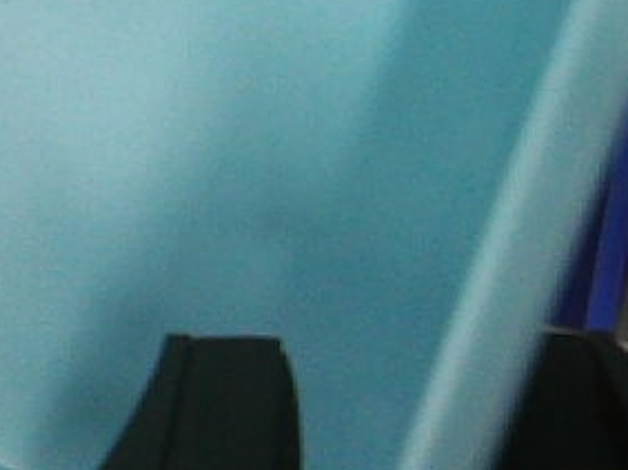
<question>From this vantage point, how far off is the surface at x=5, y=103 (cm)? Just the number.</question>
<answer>17.7</answer>
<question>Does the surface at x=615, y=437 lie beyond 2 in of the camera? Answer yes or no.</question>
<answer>Yes</answer>
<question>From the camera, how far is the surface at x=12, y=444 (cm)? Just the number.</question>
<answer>18.7</answer>
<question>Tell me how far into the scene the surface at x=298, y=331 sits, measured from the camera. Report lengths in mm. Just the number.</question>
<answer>166</answer>
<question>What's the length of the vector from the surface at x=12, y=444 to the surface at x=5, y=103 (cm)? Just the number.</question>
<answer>5.6</answer>
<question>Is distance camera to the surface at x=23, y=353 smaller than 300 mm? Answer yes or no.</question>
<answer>Yes</answer>
